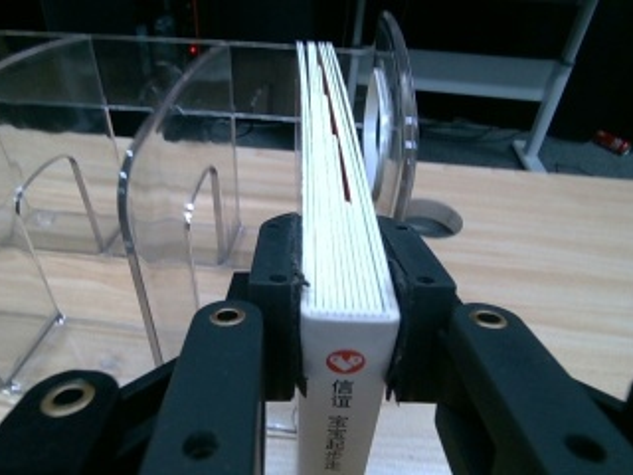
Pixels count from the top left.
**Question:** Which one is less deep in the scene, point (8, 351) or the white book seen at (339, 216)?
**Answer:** The white book seen at (339, 216).

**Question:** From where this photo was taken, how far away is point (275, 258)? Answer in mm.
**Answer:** 83 mm.

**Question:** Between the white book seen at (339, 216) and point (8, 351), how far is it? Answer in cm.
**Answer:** 18.3 cm.

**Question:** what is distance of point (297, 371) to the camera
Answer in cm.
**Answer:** 8.1 cm.

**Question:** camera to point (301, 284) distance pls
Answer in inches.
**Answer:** 3.1 in.

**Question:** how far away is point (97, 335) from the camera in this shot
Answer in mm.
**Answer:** 224 mm.

